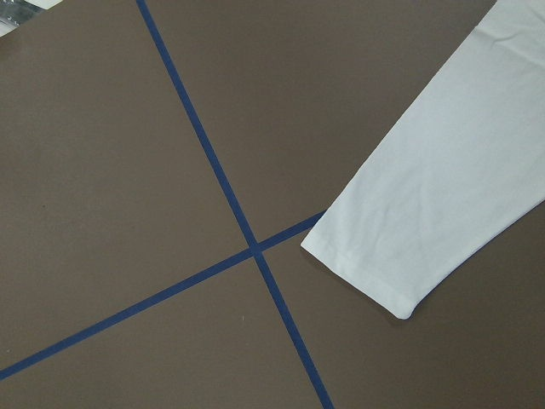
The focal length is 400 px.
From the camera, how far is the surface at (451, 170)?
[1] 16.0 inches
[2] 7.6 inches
1
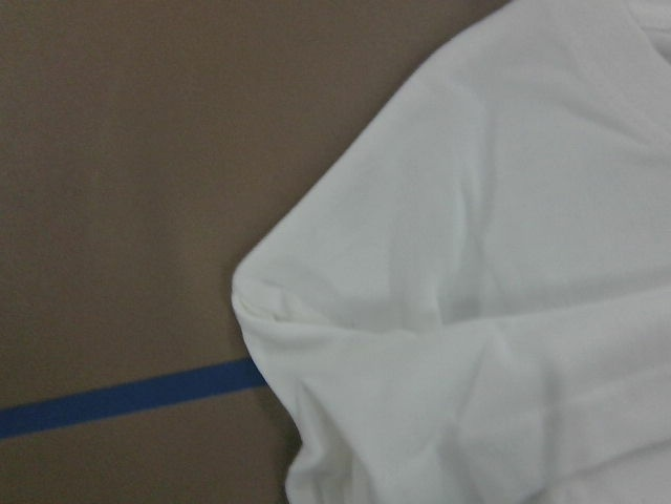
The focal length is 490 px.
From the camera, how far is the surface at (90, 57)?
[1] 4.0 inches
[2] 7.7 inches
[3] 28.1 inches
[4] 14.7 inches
2
